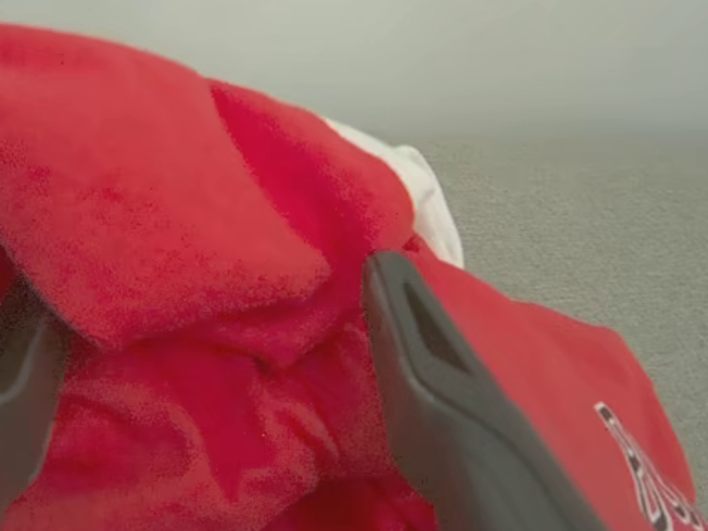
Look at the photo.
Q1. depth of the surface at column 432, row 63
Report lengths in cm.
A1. The depth is 49.7 cm.

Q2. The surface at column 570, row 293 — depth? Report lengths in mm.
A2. Maybe 287 mm.

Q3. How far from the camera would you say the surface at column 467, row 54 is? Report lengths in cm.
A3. Its depth is about 49.9 cm.

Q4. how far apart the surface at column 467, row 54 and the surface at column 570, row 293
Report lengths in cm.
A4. 26.0 cm

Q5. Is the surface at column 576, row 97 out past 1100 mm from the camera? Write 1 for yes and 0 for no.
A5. 0

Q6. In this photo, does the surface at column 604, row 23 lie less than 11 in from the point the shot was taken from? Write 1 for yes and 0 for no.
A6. 0

